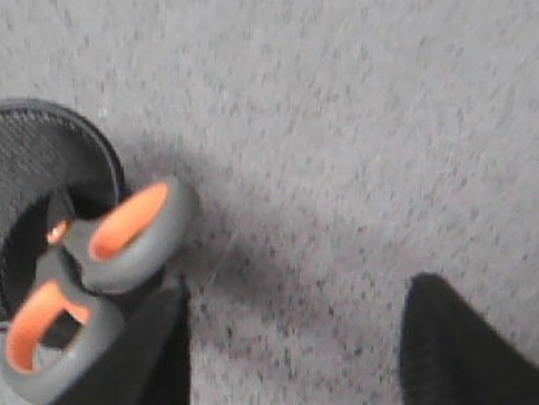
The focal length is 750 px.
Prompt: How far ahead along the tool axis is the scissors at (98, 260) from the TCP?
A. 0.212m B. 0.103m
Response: B

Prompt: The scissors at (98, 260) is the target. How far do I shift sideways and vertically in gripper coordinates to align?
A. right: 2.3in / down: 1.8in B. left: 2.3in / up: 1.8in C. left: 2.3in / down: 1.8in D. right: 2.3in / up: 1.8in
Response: C

